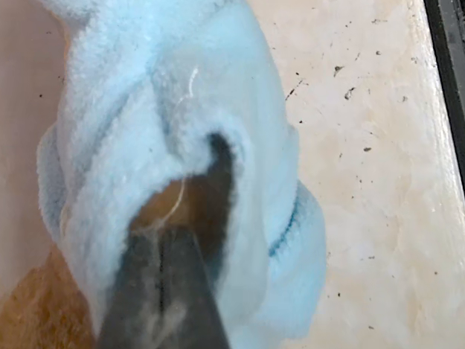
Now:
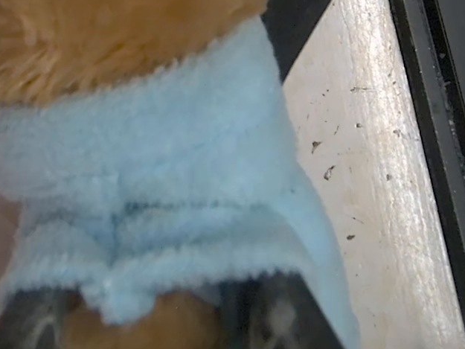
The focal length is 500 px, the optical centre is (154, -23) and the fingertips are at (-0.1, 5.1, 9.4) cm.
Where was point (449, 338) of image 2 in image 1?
[457, 241]
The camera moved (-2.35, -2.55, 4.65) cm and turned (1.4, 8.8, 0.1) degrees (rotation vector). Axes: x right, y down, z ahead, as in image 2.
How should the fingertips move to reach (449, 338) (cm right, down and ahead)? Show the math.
In image 1: (457, 241)
Lens distortion: small
Without the rotation = (457, 241) rotated by (-1.4, -8.8, -0.1) degrees = (364, 236)
Disparity in y = 236 - 338 = -102 px
Pixels from centre = 236 - (-23) = 259 px
Depth = (focal length × move down - pixels from centre × move ahead) / disparity = (500 × (-2.55) - 259 × 4.65) / (-102) = (-1275 - 1204.35) / (-102) = -2479.35 / (-102) = 24.3 cm
Right of the camera ≈ 14.3 cm
Down from the camera ≈ 16.5 cm
Offset = (right, down, depth) - fingertips = (14.3, 16.5, 24.3) - (-0.1, 5.1, 9.4) = (14.4, 11.4, 14.9) cm
Would closing now pinch that exact spot? no
